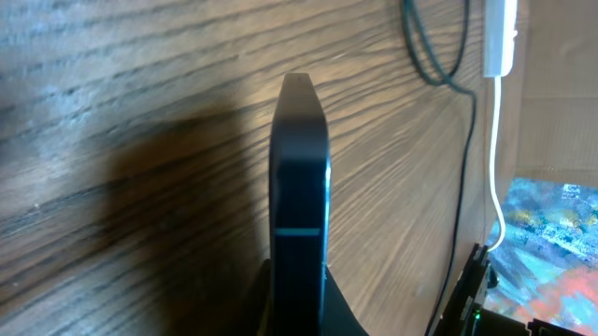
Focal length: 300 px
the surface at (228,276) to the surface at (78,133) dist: 8.0 cm
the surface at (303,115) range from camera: 6.0 cm
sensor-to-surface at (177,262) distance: 11.3 cm
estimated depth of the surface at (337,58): 17.0 cm
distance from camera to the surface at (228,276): 13.1 cm
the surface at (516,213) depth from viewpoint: 86.4 cm
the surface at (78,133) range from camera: 8.6 cm
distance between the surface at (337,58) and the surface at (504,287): 112.6 cm
